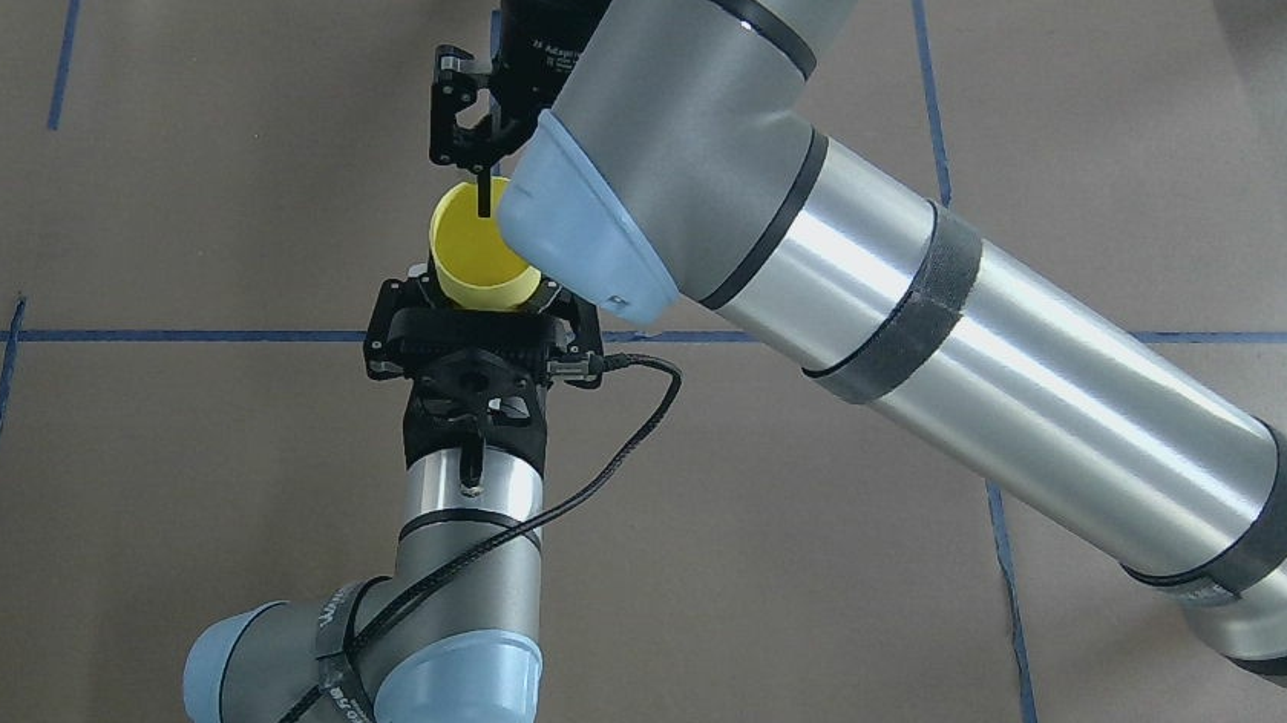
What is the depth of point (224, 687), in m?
0.552
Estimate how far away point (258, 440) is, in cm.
86.3
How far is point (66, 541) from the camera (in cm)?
82.9
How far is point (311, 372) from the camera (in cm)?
88.8
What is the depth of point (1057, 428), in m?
0.391
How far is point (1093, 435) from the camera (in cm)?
39.1
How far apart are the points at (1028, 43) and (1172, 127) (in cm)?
15.1
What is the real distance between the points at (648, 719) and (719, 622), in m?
0.092
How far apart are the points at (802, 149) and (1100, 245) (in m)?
0.698
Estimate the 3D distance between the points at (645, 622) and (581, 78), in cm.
51.3
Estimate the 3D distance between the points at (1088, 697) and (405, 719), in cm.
57.0
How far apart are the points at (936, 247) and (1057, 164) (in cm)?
70.7
